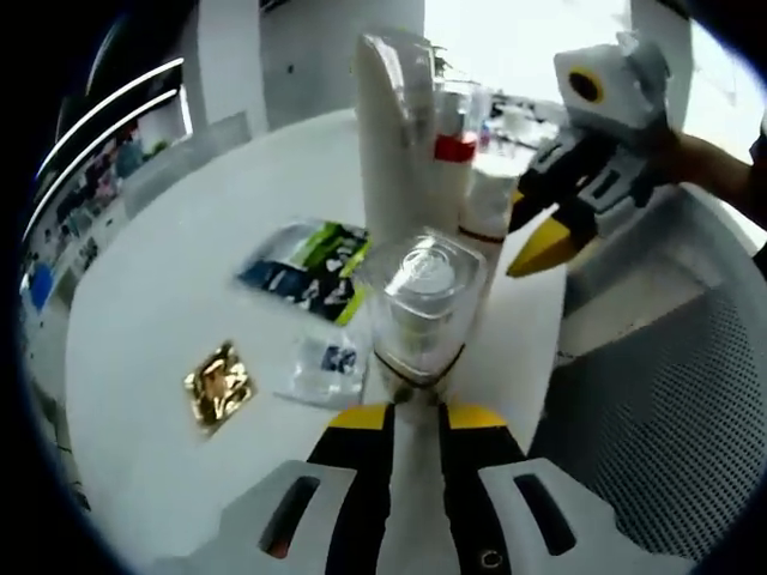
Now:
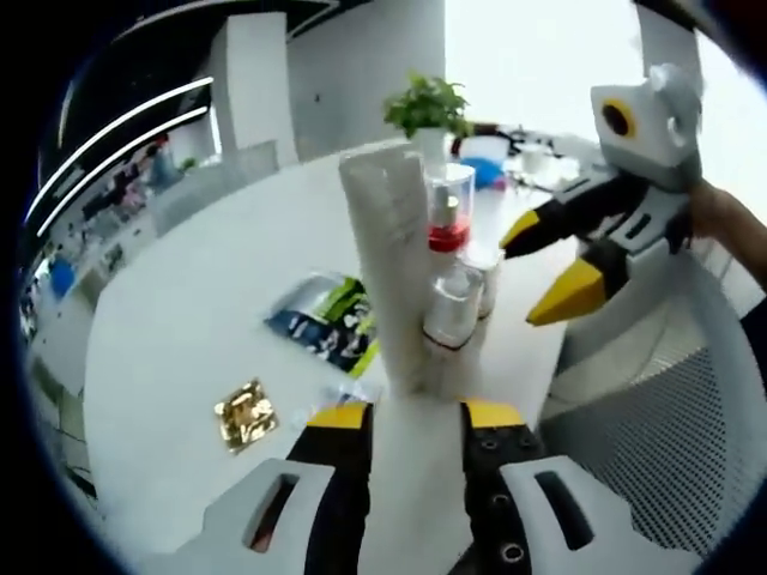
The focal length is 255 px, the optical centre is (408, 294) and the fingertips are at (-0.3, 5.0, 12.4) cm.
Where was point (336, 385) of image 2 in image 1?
[321, 337]
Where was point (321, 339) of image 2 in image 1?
[301, 288]
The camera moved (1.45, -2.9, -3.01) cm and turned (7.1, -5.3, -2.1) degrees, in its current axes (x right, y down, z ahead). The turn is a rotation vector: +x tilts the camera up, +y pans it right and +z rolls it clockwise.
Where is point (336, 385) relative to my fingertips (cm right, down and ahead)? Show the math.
In image 1: (321, 337)
Lens distortion: too large to triangulate
Depth by eye ≈ 21.7 cm
Right of the camera ≈ -6.6 cm
Down from the camera ≈ 8.3 cm
From the fingertips = (right, down, depth) − fingertips = (-6.6, 8.3, 21.7) − (-0.3, 5.0, 12.4) = (-6.3, 3.3, 9.3) cm
Between the fingers? no
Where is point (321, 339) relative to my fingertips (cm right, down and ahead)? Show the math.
In image 1: (301, 288)
Lens distortion: too large to triangulate
Depth by eye ≈ 25.5 cm
Right of the camera ≈ -9.1 cm
Down from the camera ≈ 4.7 cm
From the fingertips = (right, down, depth) − fingertips = (-9.1, 4.7, 25.5) − (-0.3, 5.0, 12.4) = (-8.8, -0.3, 13.1) cm
Between the fingers? no
